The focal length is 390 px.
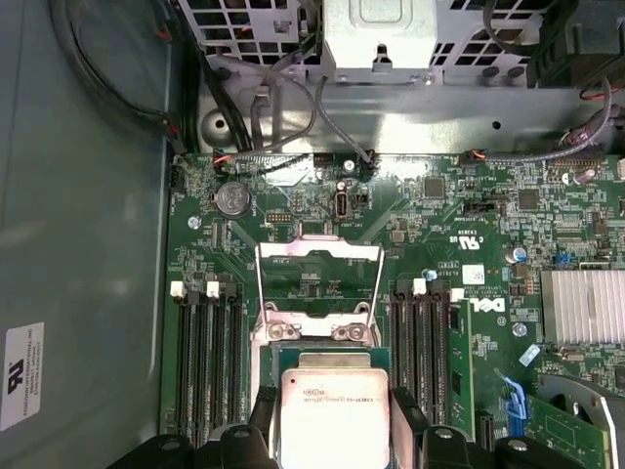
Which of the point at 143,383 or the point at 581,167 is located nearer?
the point at 143,383

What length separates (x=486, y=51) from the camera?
0.778 ft

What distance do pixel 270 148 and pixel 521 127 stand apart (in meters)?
0.169

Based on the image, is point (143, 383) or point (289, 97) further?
point (289, 97)

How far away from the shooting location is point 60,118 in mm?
139

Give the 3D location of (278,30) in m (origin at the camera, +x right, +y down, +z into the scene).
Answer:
(-0.019, -0.119, 0.219)

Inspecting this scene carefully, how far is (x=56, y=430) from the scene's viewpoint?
0.138 metres

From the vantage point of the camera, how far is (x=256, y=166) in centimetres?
24.0

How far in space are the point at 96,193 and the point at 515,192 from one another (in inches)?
9.03

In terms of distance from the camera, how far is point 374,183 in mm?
238

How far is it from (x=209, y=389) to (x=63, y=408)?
0.297ft

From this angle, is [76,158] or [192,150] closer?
[76,158]

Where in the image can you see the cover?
(317, 252)

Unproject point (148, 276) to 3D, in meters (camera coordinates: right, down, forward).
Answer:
(-0.092, 0.021, 0.217)

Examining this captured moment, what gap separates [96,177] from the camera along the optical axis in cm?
16.3

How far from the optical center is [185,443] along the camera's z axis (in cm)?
9.7

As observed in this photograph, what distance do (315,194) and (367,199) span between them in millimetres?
32

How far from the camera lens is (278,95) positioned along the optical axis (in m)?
0.260
